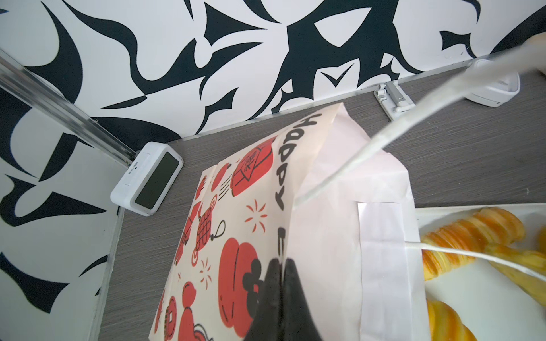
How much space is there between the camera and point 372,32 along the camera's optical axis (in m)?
0.418

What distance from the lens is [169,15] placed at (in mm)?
322

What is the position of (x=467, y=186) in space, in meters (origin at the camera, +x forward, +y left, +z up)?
(0.350, -0.346, -0.040)

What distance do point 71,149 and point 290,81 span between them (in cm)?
50.1

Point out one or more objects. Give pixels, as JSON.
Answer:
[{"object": "cream-and-red printed paper gift bag", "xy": [236, 224]}]

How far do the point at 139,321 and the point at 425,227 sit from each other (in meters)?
0.502

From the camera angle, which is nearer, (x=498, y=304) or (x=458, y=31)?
(x=498, y=304)

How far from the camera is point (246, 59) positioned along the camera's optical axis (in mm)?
407

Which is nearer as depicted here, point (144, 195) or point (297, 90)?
point (144, 195)

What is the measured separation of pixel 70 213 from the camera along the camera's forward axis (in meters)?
0.378

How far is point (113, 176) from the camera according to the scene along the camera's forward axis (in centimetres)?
48.5

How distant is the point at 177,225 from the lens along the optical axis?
388 millimetres

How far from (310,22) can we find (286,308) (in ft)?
1.455

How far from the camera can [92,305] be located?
1.243 feet

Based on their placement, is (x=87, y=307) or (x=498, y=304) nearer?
(x=498, y=304)

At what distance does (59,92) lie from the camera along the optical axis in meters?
0.377

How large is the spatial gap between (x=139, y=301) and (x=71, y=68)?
0.412 meters

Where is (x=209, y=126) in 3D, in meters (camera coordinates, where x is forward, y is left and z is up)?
(0.521, 0.192, 0.095)
